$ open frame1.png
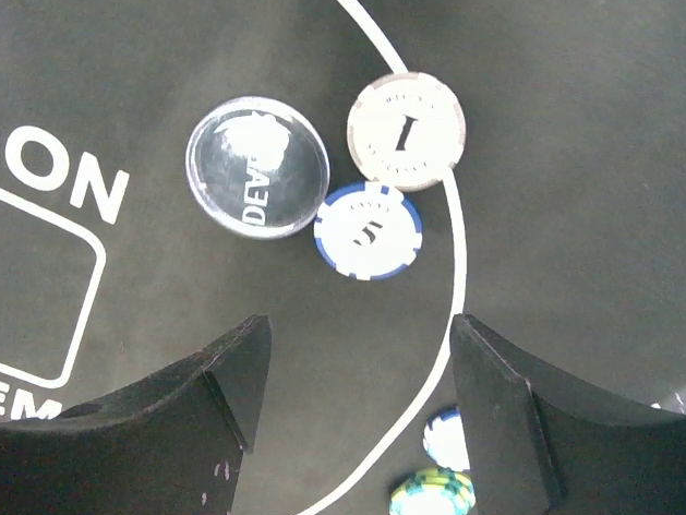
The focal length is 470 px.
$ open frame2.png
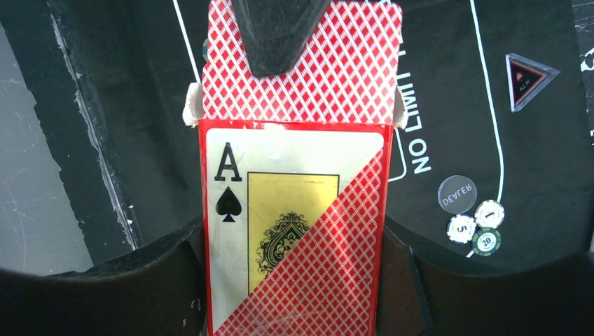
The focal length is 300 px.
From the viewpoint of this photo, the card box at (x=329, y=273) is 0.11 m away.
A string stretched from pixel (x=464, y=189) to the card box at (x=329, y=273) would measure 0.35 m.
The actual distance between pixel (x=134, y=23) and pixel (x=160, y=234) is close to 0.25 m.
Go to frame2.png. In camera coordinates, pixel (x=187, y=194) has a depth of 0.37 m.
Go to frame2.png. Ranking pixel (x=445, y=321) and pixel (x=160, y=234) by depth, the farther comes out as pixel (x=160, y=234).
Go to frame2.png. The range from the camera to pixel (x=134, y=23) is 0.35 m.
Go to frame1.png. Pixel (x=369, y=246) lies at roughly 0.18 m from the camera.
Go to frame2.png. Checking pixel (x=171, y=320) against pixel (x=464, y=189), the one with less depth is pixel (x=171, y=320).
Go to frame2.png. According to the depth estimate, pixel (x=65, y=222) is 0.37 m from the camera.
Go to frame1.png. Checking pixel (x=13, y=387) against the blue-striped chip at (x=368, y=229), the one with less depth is the blue-striped chip at (x=368, y=229).
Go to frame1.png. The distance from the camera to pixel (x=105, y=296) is 0.20 m.
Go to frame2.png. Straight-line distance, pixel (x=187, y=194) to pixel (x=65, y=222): 0.15 m.
